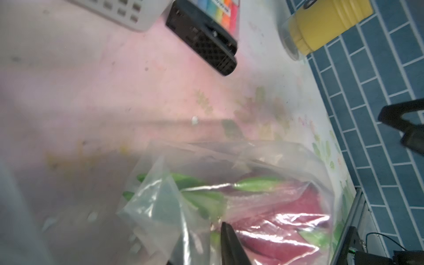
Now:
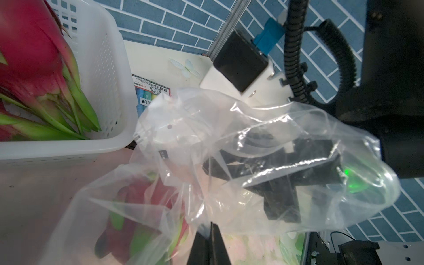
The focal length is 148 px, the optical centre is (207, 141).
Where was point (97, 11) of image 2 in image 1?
out of view
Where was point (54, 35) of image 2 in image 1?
out of view
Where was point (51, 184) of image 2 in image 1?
[95, 35]
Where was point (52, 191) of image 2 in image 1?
[94, 43]
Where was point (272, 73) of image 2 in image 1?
moved
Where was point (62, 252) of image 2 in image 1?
[98, 118]
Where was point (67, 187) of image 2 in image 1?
[112, 48]
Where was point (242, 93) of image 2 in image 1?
moved
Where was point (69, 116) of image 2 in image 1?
out of view
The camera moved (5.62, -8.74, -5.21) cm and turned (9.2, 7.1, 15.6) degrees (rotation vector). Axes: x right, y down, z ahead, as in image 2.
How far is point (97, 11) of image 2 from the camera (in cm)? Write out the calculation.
Same point in image 1: out of view, so can't triangulate
Depth: about 23.9 cm
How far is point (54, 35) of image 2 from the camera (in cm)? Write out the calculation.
Same point in image 1: out of view, so can't triangulate
Depth: about 14.1 cm
